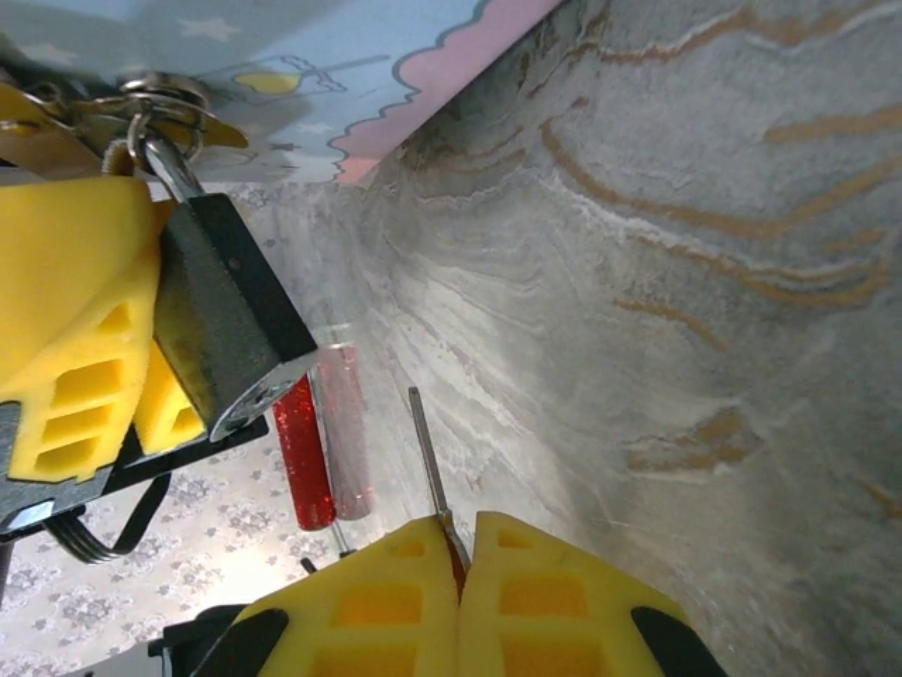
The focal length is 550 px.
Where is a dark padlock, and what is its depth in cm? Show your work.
Position in the image: (236, 342)
Edges: (157, 300), (255, 246)
Size in the image = sqrt((255 - 157)^2 + (300 - 246)^2) = 112 px
Physical size ≈ 1.9 cm
Depth = focal length * physical size / size in the image = 550 * 1.9 / 112 = 9.3 cm
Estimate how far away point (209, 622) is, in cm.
39.8
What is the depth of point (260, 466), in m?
0.705
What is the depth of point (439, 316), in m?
0.146
